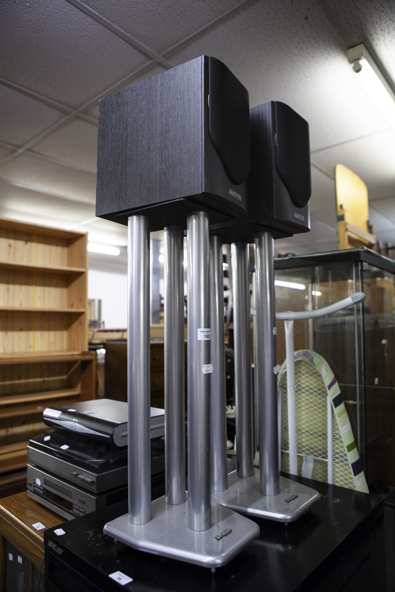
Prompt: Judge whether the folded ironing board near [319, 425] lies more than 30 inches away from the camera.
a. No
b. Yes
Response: b

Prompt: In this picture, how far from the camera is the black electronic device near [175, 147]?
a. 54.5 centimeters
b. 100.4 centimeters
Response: b

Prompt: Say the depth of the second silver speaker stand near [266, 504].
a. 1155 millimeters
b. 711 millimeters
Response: a

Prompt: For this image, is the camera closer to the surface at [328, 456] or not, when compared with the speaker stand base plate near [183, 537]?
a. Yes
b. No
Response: b

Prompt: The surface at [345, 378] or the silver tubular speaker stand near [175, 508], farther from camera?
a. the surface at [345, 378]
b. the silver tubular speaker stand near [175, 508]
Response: a

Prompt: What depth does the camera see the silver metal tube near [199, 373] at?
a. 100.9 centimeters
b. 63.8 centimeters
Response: a

